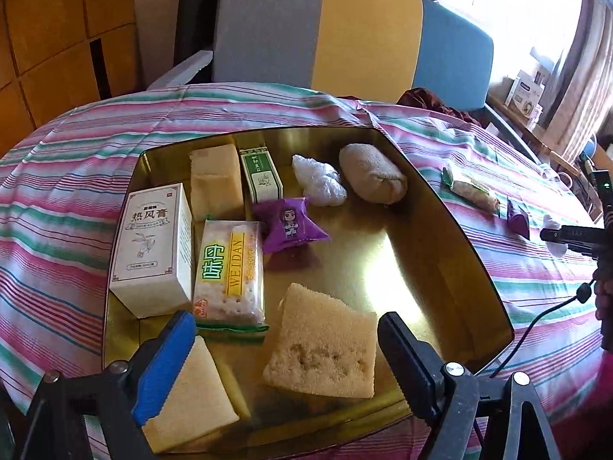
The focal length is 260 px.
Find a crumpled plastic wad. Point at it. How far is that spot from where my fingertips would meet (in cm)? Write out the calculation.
Where the fingertips would meet: at (284, 308), depth ≈ 13.1 cm
Crumpled plastic wad: at (320, 180), depth ≈ 25.2 cm
Forward = object depth - fingertip depth = 25.2 - 13.1 = 12.1 cm
Right of the fingertips ≈ 3.4 cm
Down from the fingertips ≈ -9.3 cm
Straight-line distance = sqrt(forward^2 + right^2 + down^2) = sqrt(12.1^2 + 3.4^2 + (-9.3)^2) = 15.6 cm
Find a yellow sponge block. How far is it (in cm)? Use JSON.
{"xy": [216, 178], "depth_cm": 20.9}
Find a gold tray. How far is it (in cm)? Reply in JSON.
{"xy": [447, 218], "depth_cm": 20.8}
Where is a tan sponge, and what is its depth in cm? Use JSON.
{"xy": [324, 351], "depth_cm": 14.0}
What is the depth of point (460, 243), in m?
0.195
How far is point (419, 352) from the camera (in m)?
0.078
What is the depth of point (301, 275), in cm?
22.0
